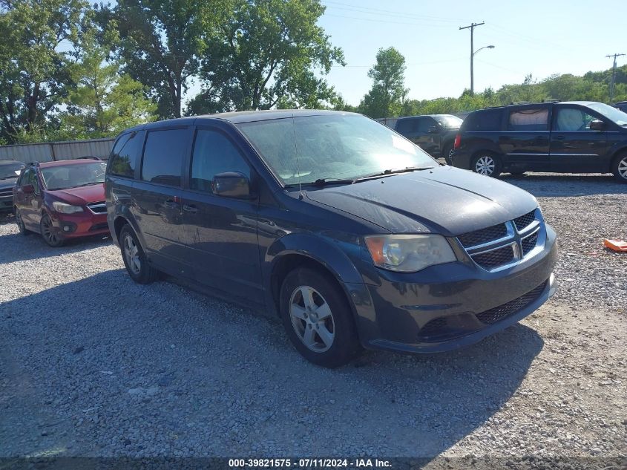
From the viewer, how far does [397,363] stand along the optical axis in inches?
150

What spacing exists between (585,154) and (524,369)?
9183 millimetres

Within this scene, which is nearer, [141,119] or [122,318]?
[122,318]

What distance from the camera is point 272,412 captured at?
3.33 metres

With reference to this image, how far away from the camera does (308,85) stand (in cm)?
4291

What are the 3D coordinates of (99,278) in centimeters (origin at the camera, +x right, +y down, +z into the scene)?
(-293, 60, 698)

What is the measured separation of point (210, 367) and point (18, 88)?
32825 millimetres

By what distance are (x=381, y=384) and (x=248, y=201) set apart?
1752 millimetres

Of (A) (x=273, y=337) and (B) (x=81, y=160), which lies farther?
(B) (x=81, y=160)

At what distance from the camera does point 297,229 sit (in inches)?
147

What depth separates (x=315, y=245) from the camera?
3559 mm

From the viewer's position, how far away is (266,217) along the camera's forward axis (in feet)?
13.1

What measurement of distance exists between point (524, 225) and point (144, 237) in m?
4.14

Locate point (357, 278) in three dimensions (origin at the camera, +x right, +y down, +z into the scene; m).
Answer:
(0.29, 0.29, 3.33)

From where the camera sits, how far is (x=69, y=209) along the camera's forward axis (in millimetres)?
9164

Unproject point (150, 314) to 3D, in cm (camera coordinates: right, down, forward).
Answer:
(-170, 83, 535)

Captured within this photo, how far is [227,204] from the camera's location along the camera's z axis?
4367mm

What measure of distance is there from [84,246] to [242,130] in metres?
6.28

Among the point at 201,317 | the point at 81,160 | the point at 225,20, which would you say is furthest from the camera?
the point at 225,20

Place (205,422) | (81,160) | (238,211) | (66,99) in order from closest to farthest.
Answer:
(205,422), (238,211), (81,160), (66,99)

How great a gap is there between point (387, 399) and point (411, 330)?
510 mm

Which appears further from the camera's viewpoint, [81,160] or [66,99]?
[66,99]

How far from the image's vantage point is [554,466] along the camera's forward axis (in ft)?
8.54
